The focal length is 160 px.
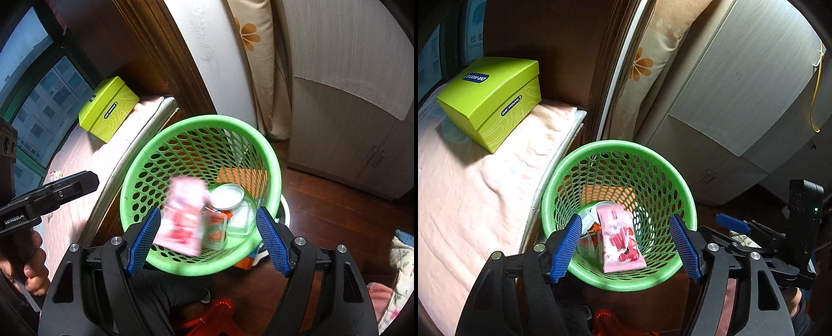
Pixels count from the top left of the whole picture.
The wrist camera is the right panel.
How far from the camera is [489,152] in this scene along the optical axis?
0.593 ft

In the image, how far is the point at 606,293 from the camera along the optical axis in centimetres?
58.3

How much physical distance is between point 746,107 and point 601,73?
46.7 cm

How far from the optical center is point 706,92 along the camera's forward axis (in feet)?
1.29

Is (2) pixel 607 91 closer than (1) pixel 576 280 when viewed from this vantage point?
Yes

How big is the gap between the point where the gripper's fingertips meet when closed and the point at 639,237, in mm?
335

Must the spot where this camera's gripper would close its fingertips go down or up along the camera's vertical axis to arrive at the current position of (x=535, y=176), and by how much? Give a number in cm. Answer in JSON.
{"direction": "up", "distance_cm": 3.4}

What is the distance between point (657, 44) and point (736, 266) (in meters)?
0.56

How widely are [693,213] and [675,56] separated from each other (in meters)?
0.59

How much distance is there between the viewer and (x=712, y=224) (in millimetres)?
930

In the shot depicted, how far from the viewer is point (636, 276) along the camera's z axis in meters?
0.22

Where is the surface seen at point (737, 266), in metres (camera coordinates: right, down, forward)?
(0.063, 0.051, 0.061)

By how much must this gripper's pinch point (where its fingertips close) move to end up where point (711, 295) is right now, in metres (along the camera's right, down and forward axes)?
(0.035, 0.013, -0.088)

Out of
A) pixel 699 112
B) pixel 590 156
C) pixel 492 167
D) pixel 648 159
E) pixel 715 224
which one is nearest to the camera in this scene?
pixel 492 167

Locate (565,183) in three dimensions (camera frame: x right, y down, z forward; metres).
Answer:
(-0.104, 0.013, 0.266)

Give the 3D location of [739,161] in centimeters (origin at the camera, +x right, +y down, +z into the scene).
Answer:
(53.0, -6.7, 59.7)

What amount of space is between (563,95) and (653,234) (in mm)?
370

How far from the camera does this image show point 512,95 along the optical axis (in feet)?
0.55

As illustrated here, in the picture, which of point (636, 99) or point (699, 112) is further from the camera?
point (636, 99)

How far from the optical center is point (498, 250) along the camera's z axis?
4.96 inches

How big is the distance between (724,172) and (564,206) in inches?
28.68

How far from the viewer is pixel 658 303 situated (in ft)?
2.00

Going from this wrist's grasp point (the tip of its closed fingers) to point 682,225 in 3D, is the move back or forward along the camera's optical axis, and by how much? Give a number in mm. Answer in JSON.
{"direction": "back", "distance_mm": 32}

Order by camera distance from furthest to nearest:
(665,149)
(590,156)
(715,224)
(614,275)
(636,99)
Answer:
(715,224) > (665,149) > (636,99) > (590,156) > (614,275)

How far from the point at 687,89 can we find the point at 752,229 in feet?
1.37

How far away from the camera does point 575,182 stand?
0.32m

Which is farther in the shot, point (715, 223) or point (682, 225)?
point (715, 223)
